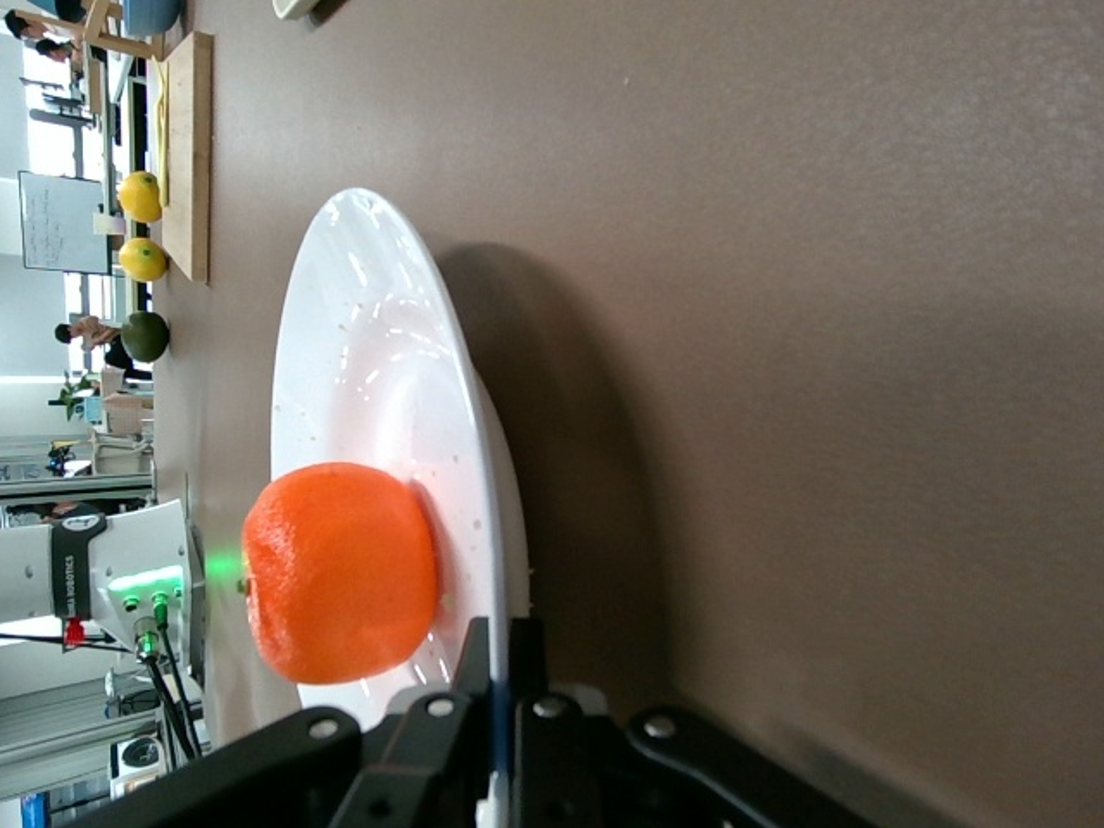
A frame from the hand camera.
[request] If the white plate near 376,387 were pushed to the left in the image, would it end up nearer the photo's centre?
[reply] no
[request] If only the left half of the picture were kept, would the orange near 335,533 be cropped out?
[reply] no
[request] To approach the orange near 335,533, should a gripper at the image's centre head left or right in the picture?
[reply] left
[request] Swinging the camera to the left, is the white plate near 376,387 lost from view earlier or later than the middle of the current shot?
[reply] later
